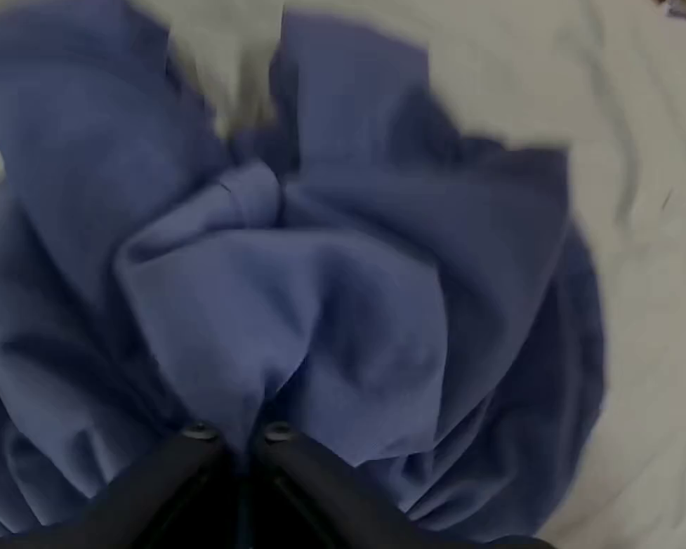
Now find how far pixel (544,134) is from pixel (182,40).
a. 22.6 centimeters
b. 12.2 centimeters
a
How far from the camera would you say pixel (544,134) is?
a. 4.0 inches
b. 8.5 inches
b
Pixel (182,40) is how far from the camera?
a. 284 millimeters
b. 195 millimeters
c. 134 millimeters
b
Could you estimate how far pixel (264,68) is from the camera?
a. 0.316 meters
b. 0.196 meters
b
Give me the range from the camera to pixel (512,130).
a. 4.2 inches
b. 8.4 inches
b
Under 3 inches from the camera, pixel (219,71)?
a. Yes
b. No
b
